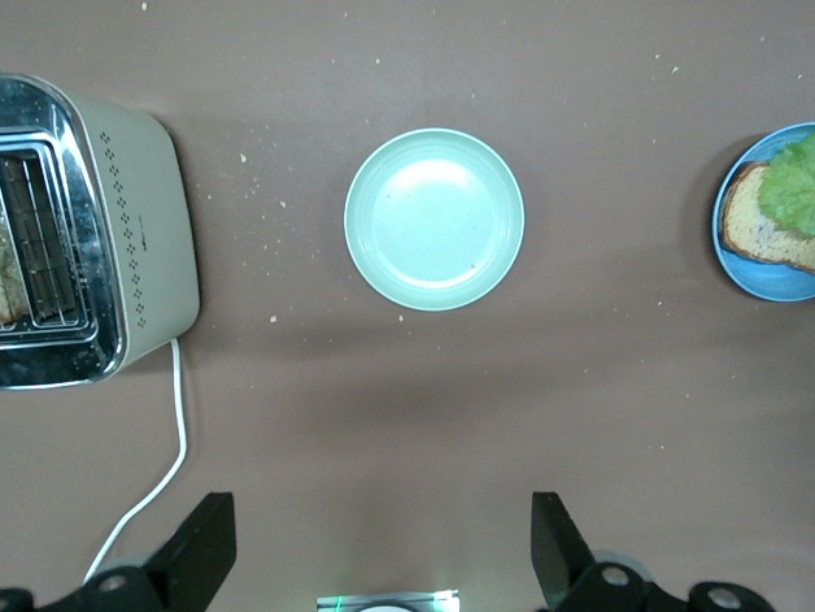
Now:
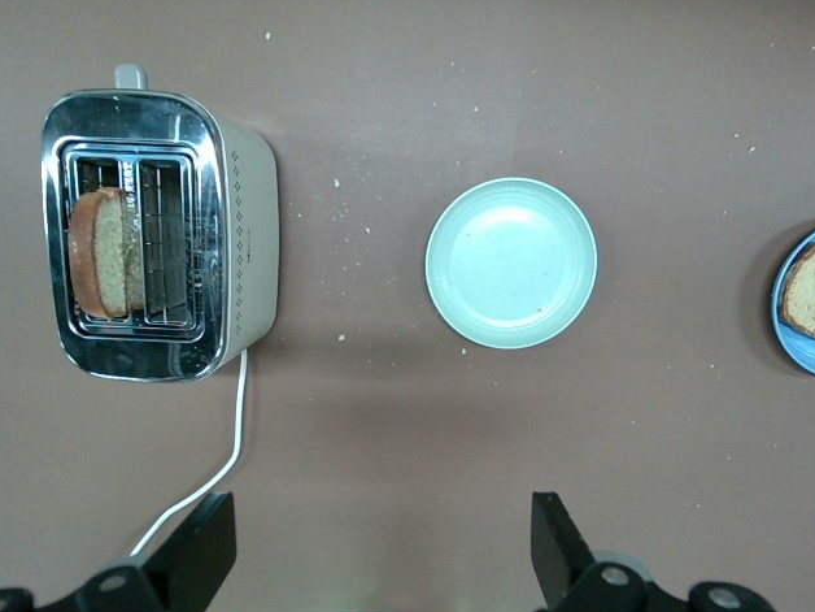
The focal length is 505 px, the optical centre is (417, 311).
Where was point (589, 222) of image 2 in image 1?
[510, 167]
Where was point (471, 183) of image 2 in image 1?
[384, 141]
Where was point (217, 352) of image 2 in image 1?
[117, 348]
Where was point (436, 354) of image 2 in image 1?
[373, 324]
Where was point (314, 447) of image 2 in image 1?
[263, 434]
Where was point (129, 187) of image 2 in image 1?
out of view
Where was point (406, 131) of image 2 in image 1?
[308, 94]
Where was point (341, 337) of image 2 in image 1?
[273, 318]
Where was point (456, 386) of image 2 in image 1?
[398, 355]
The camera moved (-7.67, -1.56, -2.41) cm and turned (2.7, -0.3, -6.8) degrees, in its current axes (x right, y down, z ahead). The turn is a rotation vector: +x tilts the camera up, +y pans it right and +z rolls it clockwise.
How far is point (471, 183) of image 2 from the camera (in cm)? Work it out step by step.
Match in image 1: (384, 141)
Lens distortion: small
Without the rotation = (384, 141) rotated by (-2.7, 0.3, 6.8) degrees = (406, 165)
Parallax in x = 406 − 471 = -65 px
Pixels from centre = 406 − 417 = -11 px
Depth = (focal length × move right − pixels from centre × move ahead) / parallax = (505 × (-7.67) − (-11) × (-2.41)) / (-65) = (-3873.35 − 26.51) / (-65) = -3899.86 / (-65) = 60.0 cm
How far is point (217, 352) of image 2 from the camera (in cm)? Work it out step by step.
Match in image 1: (117, 348)
Lens distortion: small
Without the rotation = (117, 348) rotated by (-2.7, 0.3, 6.8) degrees = (116, 336)
Parallax in x = 116 − 217 = -101 px
Pixels from centre = 116 − 417 = -301 px
Depth = (focal length × move right − pixels from centre × move ahead) / parallax = (505 × (-7.67) − (-301) × (-2.41)) / (-101) = (-3873.35 − 725.41) / (-101) = -4598.76 / (-101) = 45.5 cm
